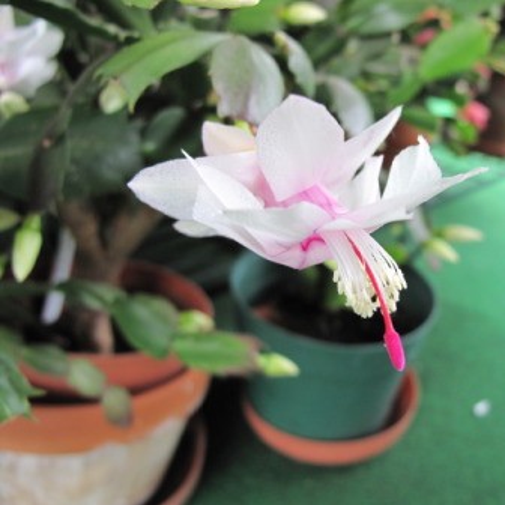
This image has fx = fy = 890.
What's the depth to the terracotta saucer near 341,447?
604 mm, roughly.
